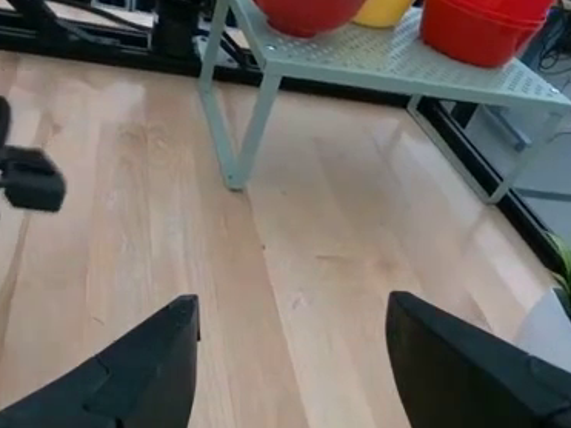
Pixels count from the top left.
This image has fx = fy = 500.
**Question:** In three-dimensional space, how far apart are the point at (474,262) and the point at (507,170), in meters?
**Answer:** 0.179 m.

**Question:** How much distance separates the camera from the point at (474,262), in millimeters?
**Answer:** 494 mm.

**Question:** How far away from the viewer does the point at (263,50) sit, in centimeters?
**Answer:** 40.0 cm.

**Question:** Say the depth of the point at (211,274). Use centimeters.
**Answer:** 38.0 cm.

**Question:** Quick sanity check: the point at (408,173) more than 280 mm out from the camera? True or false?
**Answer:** True.

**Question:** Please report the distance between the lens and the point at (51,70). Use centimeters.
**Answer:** 54.6 cm.

